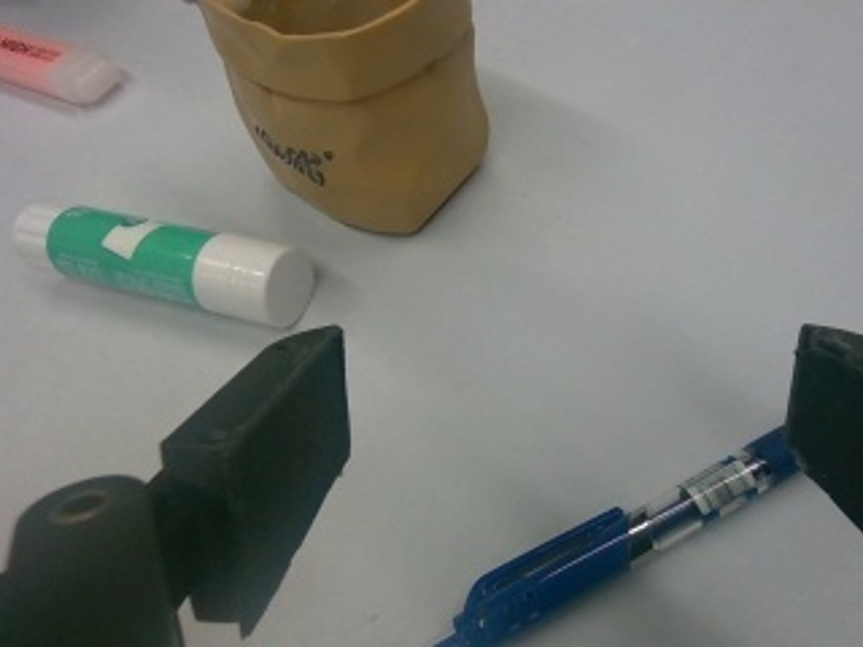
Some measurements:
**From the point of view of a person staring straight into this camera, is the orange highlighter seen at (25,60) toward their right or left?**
right

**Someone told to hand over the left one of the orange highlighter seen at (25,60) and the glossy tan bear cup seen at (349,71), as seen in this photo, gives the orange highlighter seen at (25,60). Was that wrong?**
no

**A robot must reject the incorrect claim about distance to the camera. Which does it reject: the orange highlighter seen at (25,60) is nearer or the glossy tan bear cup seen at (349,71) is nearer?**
the orange highlighter is nearer

